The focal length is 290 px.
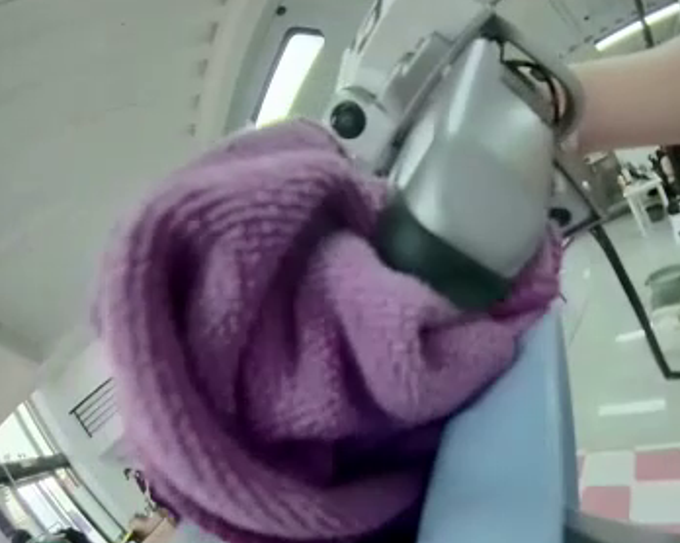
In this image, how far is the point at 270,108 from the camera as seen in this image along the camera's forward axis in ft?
6.40

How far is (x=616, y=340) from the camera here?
1.49 m

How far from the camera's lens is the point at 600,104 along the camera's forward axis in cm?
14.3

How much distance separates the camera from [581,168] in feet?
0.42

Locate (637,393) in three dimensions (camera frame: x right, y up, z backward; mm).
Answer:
(1627, -609, -980)

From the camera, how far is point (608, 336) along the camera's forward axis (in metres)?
1.60

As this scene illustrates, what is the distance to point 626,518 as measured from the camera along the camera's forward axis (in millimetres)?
174

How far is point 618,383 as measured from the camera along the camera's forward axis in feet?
3.81

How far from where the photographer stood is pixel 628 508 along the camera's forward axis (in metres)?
0.18

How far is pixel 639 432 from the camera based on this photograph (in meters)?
0.78

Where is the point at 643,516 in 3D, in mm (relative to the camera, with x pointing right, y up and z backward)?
(379, -316, -155)

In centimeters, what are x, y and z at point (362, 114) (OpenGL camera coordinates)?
(0.7, 8.3, -16.1)
